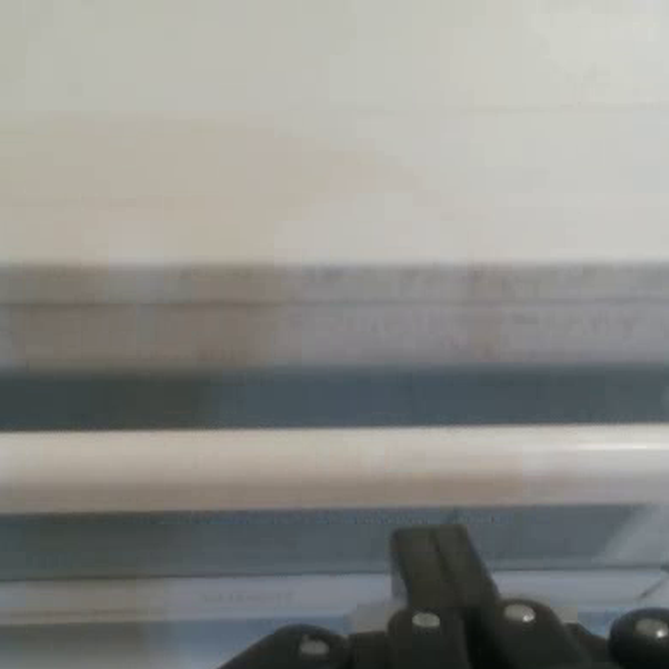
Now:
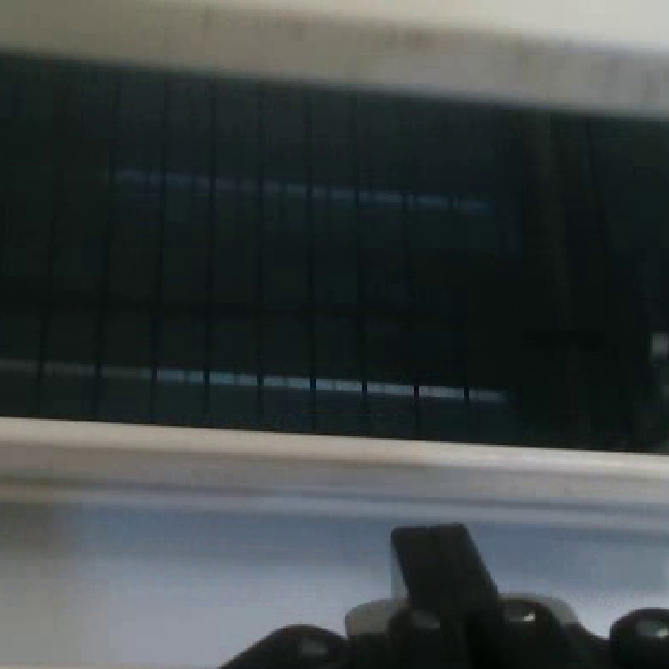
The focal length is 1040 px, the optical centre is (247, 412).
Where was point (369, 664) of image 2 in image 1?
on the gripper
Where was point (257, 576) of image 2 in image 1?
out of view
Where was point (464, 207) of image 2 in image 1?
hidden
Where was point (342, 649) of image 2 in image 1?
on the gripper
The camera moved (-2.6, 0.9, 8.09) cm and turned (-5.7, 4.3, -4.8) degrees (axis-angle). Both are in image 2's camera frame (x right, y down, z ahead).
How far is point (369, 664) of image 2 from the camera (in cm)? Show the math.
Same point in image 1: it moves with the camera, so can't triangulate
Estimated depth ~ 13.5 cm
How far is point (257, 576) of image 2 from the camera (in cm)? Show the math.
Same point in image 1: out of view, so can't triangulate
Estimated depth ~ 46.6 cm
